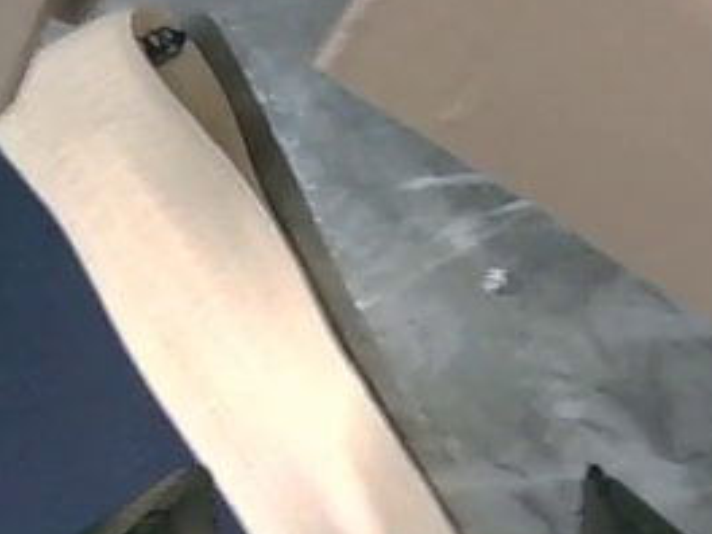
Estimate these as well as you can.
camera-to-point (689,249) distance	10 centimetres
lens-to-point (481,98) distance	10 centimetres
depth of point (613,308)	18 centimetres
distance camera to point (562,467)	18 centimetres
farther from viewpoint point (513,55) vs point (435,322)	point (435,322)
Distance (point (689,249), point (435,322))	9 centimetres
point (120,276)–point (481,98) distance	11 centimetres
